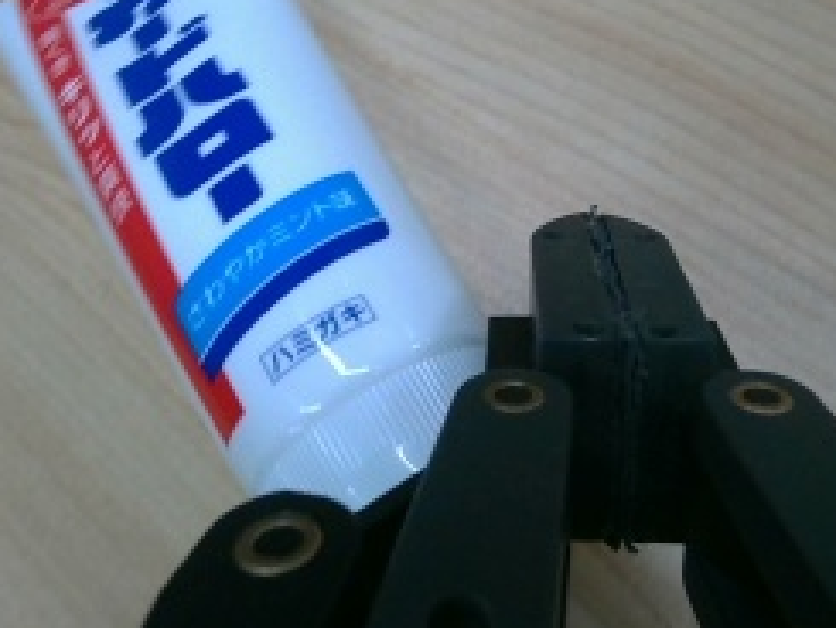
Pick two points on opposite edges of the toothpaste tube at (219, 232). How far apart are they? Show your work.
Real size ≈ 4.8 cm
Edges: (134, 281), (375, 144)
Size in pixels = √((375 − 134)² + (281 − 144)²) = 277 px
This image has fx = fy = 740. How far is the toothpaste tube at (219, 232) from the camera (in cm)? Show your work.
Distance from the camera = focal length × real size ÷ size in pixels = 740 × 4.8 ÷ 277 = 12.8 cm
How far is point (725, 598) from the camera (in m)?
0.07
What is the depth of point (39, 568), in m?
0.12
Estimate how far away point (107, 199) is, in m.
0.14
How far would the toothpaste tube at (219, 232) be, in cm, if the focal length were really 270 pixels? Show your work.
Distance from the camera = focal length × real size ÷ size in pixels = 270 × 4.8 ÷ 277 = 4.7 cm
